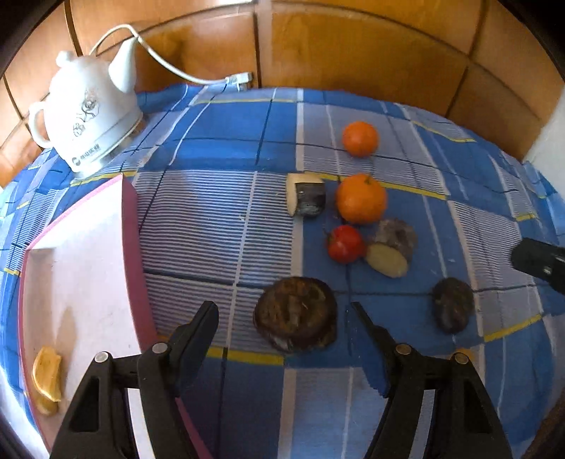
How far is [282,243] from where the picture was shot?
0.515ft

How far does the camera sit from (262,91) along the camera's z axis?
0.897 feet

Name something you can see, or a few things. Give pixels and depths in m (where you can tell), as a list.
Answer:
- red tomato [345,244]: 0.136 m
- white kettle [90,113]
- cut wedge [306,194]: 0.144 m
- pink tray [129,226]: 0.137 m
- small orange [360,138]: 0.184 m

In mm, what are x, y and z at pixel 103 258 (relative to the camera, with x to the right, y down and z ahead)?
(-154, 11, 142)

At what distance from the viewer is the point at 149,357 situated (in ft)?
0.199

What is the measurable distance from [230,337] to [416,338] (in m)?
0.129

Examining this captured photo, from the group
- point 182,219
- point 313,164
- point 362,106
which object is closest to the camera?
point 182,219

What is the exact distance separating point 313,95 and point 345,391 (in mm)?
354

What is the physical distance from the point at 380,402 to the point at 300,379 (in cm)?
5.8

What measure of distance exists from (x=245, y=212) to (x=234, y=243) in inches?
1.11

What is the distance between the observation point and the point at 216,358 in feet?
0.384

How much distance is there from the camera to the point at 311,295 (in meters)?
0.117

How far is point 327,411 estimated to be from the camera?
102 millimetres

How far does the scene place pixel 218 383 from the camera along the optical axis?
109 mm

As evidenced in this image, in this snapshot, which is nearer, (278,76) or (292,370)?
(292,370)

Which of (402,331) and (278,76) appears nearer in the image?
(402,331)

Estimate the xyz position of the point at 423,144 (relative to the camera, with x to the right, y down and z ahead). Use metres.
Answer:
(0.195, -0.139, 0.227)

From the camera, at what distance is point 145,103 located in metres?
0.287
